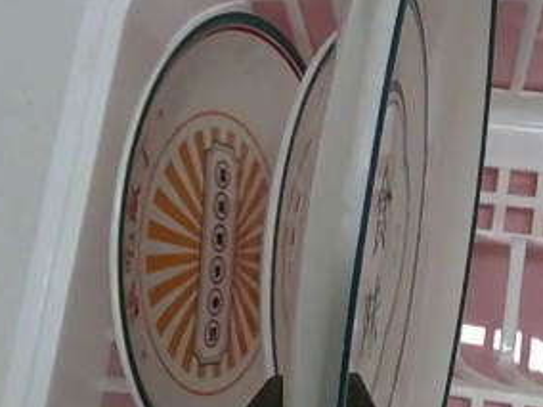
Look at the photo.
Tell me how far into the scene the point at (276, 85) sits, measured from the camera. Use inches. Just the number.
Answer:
13
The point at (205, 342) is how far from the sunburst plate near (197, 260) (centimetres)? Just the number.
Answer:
3
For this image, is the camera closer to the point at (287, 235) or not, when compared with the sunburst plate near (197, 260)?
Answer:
yes
